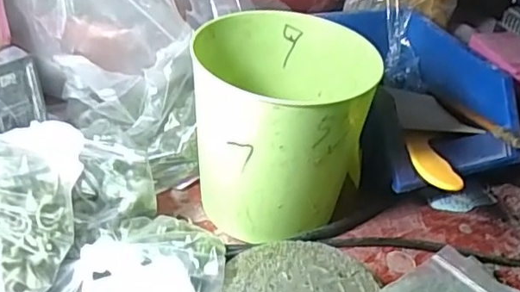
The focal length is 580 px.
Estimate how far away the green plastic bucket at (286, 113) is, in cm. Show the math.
Endpoints: (282, 11), (282, 240)
Actual size ~ 15.4 cm
Size in pixels = 240 - 11 = 229 px
Distance = focal length * actual size / size in pixels = 580 * 15.4 / 229 = 39.0 cm
